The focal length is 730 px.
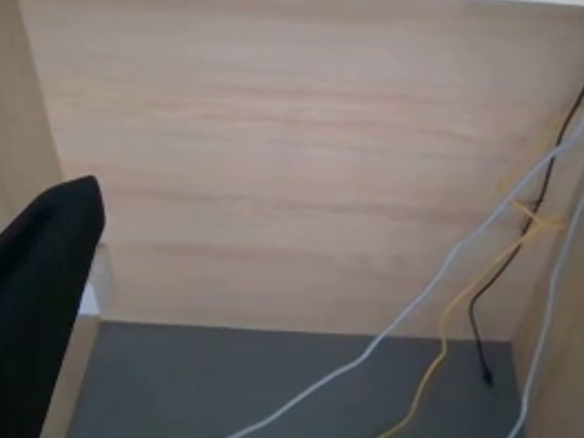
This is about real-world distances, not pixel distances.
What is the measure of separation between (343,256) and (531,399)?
1.253 feet

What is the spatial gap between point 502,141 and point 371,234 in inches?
9.89

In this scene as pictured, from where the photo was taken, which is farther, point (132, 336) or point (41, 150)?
point (132, 336)

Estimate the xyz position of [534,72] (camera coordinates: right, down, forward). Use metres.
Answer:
(0.304, -0.183, 0.925)

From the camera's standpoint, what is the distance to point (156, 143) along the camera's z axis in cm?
103.5

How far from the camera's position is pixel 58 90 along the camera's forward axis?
0.979 meters

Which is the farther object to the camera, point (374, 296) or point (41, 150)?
point (374, 296)

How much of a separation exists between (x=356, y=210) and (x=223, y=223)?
0.202 meters

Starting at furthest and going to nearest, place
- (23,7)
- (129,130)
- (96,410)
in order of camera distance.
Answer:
1. (96,410)
2. (129,130)
3. (23,7)

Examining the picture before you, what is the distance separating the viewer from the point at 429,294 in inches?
48.61

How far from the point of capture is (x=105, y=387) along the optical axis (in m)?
1.255

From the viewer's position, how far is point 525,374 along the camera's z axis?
1223mm

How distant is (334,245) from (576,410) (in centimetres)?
42.3

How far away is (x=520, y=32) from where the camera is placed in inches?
34.89

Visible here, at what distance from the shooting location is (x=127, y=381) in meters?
1.262

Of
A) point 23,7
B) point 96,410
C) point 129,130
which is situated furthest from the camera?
point 96,410

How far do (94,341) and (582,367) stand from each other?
79.3cm

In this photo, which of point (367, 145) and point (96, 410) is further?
point (96, 410)

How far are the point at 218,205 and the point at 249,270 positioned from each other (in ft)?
0.492

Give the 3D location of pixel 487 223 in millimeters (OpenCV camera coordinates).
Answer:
(294, 7, 1106)

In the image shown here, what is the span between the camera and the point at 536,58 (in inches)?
35.86

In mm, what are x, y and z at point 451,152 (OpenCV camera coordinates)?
(222, -91, 1024)

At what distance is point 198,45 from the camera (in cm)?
92.1
